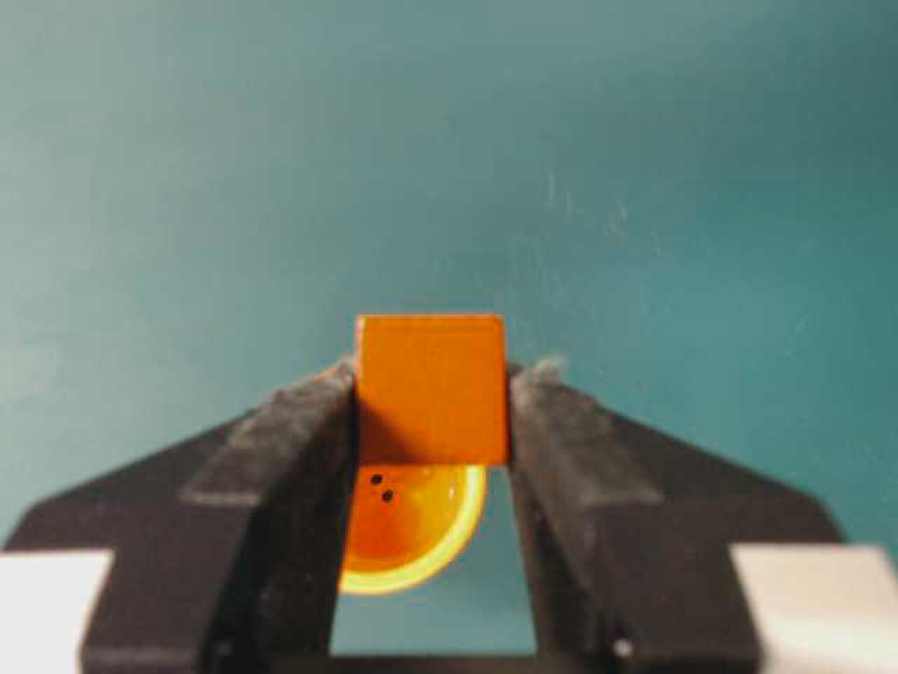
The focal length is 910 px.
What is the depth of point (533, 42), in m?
0.321
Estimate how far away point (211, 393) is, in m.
0.294
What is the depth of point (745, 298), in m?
0.307
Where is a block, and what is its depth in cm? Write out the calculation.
Location: (431, 371)
Endpoints: (432, 316), (432, 464)
Span in the image = 464 - 316 = 148 px
Physical span ≈ 2.3 cm
Distance from the camera = focal length · physical span / span in the image = 910 · 2.3 / 148 = 14.1 cm
